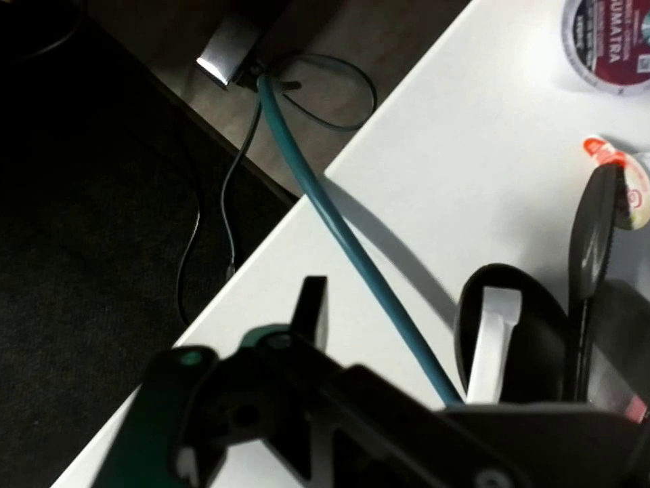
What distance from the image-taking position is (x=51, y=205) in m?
1.146

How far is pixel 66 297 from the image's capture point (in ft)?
3.912

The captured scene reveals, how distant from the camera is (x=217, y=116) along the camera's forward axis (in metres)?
1.084

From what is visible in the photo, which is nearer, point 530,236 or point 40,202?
point 530,236

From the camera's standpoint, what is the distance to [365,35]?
102.0 centimetres

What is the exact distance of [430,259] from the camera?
0.236m

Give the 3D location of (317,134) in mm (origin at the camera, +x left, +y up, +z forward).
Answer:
(15, 234, 1067)

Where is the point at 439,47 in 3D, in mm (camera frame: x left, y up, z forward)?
(-51, 87, 217)

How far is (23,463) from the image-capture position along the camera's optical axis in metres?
1.283

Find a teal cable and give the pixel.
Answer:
[369,271]

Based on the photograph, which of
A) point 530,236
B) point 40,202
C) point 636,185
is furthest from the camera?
point 40,202

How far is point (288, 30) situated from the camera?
3.355ft

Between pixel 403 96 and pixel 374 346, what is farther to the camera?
pixel 374 346

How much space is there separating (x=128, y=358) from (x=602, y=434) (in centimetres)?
125.0

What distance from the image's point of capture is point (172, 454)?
0.084m

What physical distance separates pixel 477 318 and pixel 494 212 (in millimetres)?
58

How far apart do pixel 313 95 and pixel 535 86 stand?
0.875m
